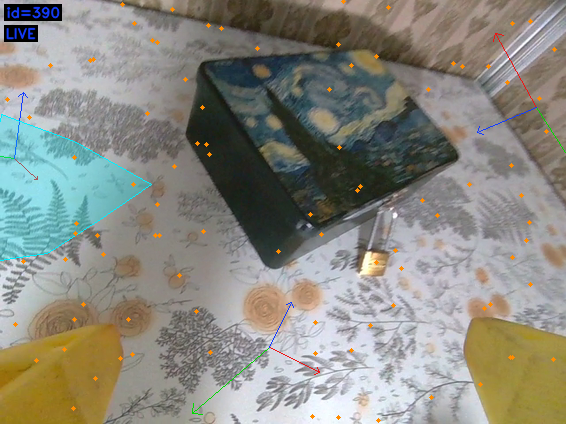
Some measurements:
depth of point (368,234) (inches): 15.1
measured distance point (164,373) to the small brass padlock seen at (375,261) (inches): 8.4
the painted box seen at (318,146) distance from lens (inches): 11.7
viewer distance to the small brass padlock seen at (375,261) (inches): 13.5
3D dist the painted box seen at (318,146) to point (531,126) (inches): 25.2
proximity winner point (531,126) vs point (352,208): point (352,208)
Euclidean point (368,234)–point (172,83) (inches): 10.9
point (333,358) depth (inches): 11.6
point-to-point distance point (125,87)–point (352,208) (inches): 10.5
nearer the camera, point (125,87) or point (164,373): point (164,373)
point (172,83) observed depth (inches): 15.1
